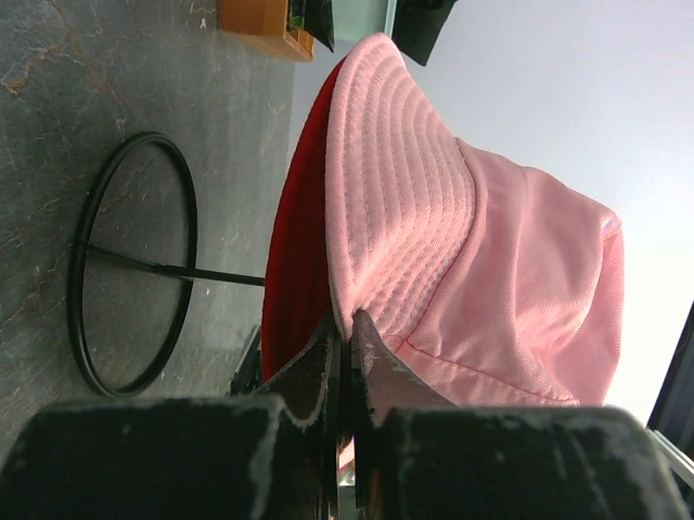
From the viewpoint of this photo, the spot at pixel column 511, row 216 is 0.23 metres away.
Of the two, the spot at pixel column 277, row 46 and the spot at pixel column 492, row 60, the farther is the spot at pixel column 492, row 60.
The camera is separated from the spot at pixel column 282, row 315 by 0.14 metres.
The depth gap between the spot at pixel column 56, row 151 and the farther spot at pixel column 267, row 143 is 0.42 metres.
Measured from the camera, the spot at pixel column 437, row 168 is 0.20 metres away.
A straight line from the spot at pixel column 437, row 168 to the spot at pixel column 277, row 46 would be 0.25 metres long.
